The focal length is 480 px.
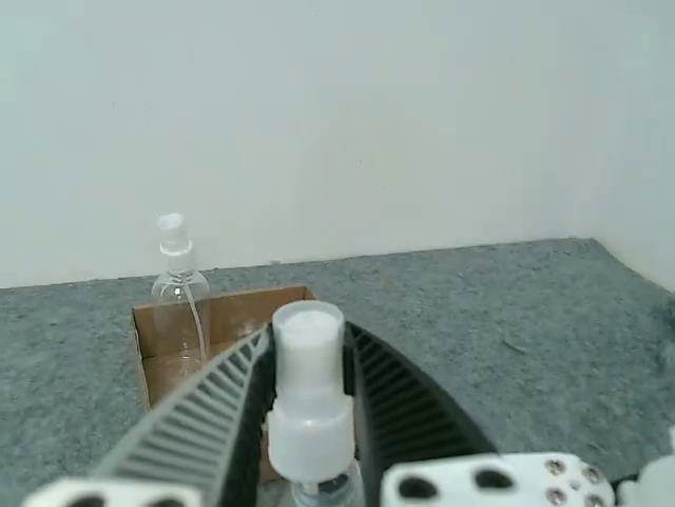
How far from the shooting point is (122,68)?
43.9 centimetres

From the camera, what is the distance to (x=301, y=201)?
1.875 ft

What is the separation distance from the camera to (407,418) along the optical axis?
85 mm

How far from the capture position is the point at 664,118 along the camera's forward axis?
0.660 metres

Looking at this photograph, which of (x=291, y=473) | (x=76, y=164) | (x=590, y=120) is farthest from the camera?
(x=590, y=120)

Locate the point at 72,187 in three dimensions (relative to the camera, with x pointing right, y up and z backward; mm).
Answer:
(-268, 75, -482)

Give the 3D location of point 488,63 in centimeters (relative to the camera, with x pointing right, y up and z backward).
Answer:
(17.6, 22.9, -55.3)

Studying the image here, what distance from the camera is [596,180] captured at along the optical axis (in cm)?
71.0

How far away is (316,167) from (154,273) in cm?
22.8

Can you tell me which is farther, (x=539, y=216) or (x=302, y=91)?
(x=539, y=216)

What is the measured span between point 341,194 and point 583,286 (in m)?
0.351

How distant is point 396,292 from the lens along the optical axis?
57.6 cm

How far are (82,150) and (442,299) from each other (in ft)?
1.381

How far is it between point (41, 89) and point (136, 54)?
89 mm

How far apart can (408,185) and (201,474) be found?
56.1 centimetres

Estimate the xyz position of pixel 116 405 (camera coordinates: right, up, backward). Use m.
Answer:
(-0.178, -0.115, -0.385)

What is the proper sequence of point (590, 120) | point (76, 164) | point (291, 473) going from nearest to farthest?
point (291, 473), point (76, 164), point (590, 120)

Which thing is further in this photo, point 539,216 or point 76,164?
point 539,216

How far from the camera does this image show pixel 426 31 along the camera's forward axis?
0.510m

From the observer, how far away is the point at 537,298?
603 millimetres

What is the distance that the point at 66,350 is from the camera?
1.415 feet

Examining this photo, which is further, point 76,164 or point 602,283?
point 602,283

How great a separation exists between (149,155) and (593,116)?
1.860ft
